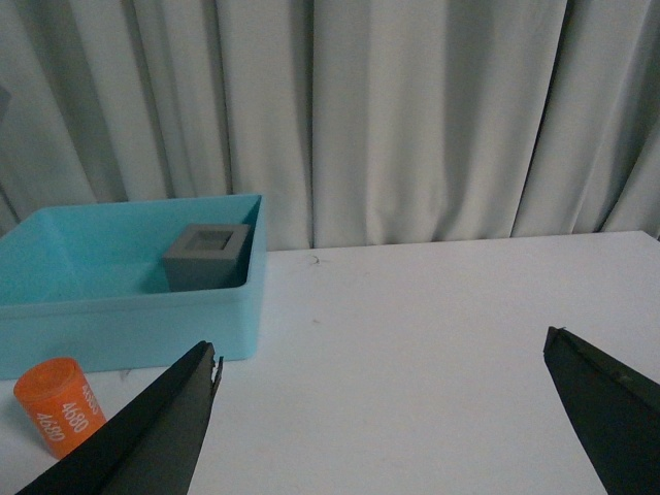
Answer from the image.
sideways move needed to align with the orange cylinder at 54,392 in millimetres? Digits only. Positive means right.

-227

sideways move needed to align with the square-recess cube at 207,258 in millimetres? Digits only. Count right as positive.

-153

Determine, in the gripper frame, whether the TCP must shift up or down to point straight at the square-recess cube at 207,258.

down

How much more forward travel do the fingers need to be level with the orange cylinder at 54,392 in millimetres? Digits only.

146

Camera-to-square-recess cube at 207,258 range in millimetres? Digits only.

482

